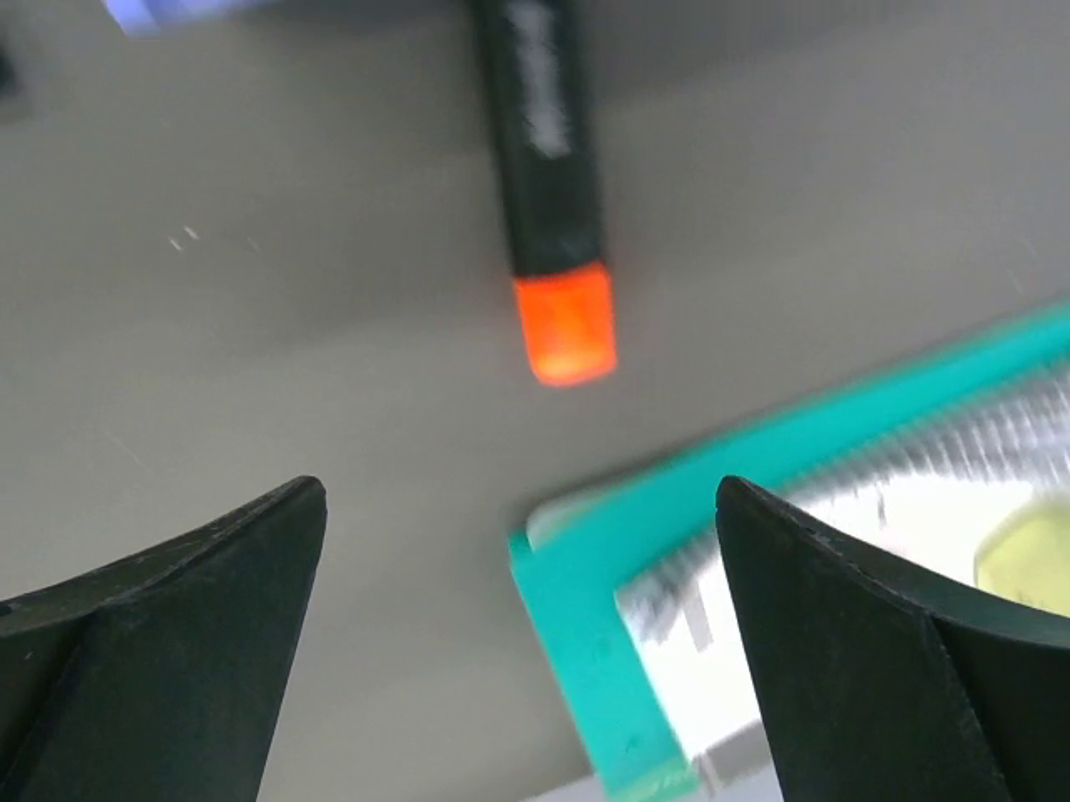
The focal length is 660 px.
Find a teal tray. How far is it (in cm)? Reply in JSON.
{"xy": [570, 575], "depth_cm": 25.4}
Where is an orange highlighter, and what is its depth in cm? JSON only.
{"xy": [529, 37], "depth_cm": 15.3}
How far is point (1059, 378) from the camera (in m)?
0.27
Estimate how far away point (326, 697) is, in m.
0.28
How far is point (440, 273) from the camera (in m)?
0.19
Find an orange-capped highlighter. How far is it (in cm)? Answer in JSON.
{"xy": [565, 308], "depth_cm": 18.8}
